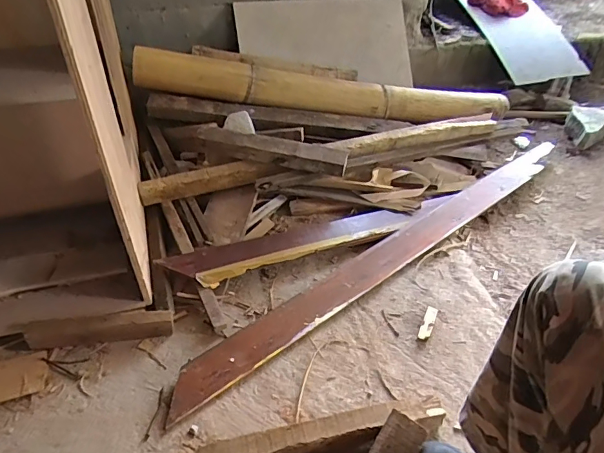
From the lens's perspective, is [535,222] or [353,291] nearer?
[353,291]

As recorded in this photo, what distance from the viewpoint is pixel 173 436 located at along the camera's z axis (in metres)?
0.803

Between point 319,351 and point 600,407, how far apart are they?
589 mm

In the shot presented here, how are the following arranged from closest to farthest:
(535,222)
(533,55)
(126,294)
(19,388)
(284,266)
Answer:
1. (19,388)
2. (126,294)
3. (284,266)
4. (535,222)
5. (533,55)

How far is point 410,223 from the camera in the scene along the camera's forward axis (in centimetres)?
122.9

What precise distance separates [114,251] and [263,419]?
1.909 ft

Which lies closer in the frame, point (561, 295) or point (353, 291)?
point (561, 295)

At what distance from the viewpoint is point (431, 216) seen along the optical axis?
126.6cm

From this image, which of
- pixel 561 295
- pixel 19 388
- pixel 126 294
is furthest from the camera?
pixel 126 294

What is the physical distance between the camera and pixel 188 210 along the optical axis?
1.174 m

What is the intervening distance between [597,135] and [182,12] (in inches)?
64.99

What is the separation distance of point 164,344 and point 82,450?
23.7 cm

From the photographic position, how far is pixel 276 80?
1.405m

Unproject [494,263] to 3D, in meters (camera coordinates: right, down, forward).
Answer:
(0.519, 0.100, 1.216)

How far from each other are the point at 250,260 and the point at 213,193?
0.249m

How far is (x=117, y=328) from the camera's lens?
92.8 cm

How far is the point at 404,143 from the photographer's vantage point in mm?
1376

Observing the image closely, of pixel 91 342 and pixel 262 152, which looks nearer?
pixel 91 342

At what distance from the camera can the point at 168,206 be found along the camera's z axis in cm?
117.2

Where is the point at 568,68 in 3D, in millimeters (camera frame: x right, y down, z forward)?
(1270, -752, 2156)

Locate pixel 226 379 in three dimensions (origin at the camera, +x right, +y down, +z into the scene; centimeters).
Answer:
(-15.1, 30.3, 88.2)

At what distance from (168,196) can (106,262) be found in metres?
0.226

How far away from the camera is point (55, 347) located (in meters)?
0.931
